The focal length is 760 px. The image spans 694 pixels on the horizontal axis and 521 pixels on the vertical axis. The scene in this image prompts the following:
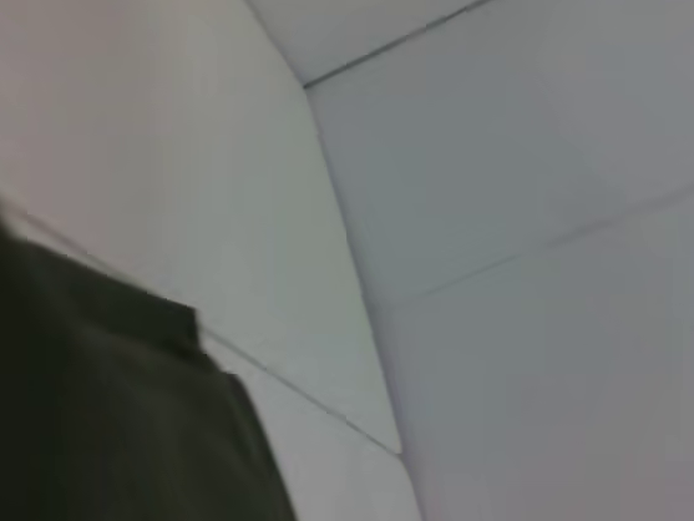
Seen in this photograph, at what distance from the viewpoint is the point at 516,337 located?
894mm

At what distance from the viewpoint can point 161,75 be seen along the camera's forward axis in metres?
0.610

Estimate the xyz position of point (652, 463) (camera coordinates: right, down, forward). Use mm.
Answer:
(315, 210, 790)

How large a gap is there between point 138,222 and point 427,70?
69.2 centimetres

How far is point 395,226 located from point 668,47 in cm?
39.7

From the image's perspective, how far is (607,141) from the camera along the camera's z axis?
0.938m

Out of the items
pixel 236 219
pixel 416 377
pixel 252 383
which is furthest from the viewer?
pixel 416 377

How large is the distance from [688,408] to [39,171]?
0.681 meters

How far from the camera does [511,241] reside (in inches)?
37.01

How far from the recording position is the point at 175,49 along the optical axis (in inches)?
26.25

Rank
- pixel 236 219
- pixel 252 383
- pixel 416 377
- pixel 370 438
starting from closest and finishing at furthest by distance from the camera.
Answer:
pixel 252 383
pixel 236 219
pixel 370 438
pixel 416 377

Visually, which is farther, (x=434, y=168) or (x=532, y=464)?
(x=434, y=168)

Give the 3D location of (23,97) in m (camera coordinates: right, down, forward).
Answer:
(-0.173, -0.087, 0.410)

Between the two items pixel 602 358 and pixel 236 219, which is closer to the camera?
pixel 236 219

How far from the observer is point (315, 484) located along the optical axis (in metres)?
0.590

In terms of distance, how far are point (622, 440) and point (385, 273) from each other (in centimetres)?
34.8

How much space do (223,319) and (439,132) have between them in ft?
1.905

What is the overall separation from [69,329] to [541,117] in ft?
2.491

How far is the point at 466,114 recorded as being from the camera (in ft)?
3.372

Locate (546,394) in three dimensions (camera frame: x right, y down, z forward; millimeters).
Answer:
(224, 151, 856)

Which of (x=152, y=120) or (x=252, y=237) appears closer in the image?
(x=152, y=120)

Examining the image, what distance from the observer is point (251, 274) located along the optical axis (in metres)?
0.624

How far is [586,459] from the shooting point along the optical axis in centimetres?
81.5
